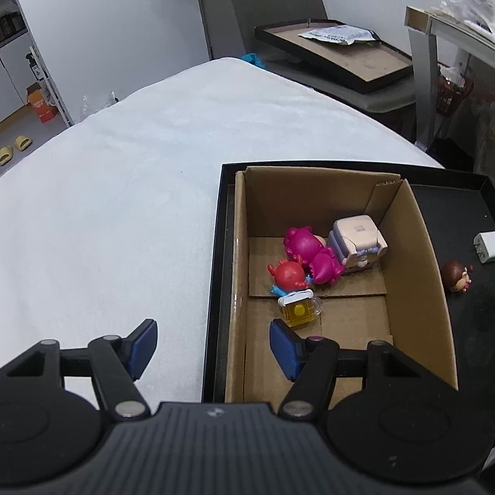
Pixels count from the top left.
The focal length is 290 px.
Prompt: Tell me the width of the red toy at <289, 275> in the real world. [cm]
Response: 2.8

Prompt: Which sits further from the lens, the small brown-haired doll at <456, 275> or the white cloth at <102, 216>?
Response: white cloth

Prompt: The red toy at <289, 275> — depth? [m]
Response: 0.237

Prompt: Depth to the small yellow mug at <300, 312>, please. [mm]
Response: 231

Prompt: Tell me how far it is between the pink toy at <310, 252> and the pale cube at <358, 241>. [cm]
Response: 4.5

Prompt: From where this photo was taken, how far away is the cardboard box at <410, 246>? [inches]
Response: 7.8

